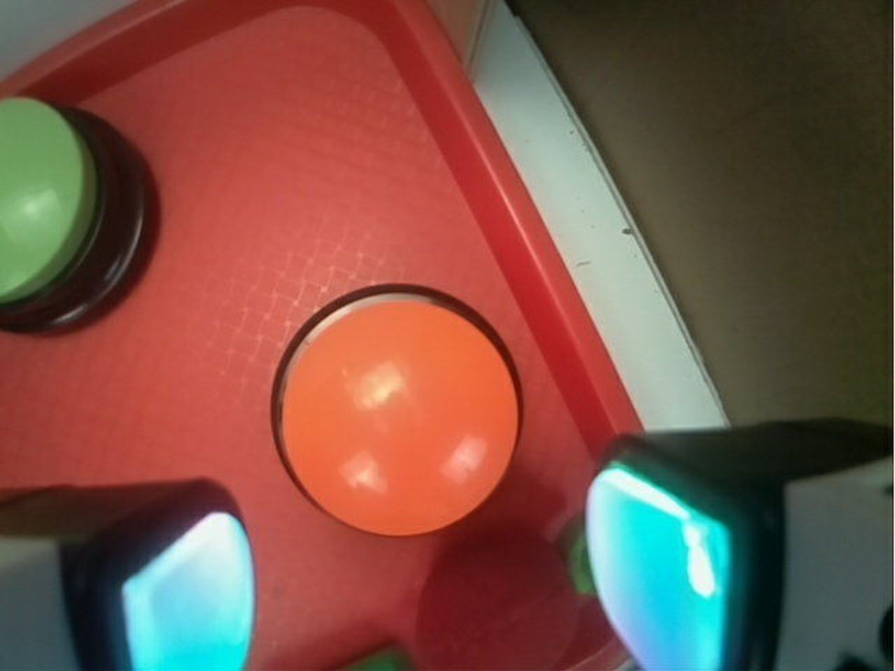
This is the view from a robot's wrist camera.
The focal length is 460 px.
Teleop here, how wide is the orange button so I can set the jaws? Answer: 7.6 cm or so.
